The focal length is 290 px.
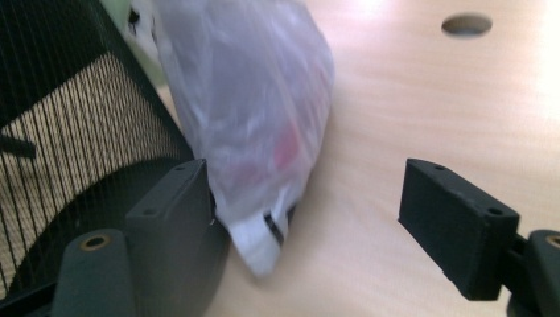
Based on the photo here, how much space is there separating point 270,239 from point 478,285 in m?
0.128

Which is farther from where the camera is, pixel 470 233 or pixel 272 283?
pixel 272 283

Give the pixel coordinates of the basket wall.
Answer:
[65, 132]

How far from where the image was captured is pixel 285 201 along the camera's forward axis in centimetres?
18.9

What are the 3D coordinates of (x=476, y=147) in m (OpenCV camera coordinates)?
(0.159, -0.010, 0.230)

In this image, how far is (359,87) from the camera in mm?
304

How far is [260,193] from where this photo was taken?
0.184 metres

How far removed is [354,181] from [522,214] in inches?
4.43

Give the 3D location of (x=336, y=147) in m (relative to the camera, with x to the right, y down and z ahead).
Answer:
(0.053, -0.011, 0.263)

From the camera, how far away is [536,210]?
190 mm

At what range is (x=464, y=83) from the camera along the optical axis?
0.892 feet

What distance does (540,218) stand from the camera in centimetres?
18.7

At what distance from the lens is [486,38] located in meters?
0.301

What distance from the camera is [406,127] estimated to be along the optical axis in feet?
0.846

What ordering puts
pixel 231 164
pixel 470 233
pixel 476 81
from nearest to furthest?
pixel 470 233, pixel 231 164, pixel 476 81

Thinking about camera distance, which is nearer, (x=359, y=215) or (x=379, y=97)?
(x=359, y=215)

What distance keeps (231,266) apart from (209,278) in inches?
0.73

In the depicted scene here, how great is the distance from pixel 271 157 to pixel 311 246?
0.259 feet

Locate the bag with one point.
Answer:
(251,99)
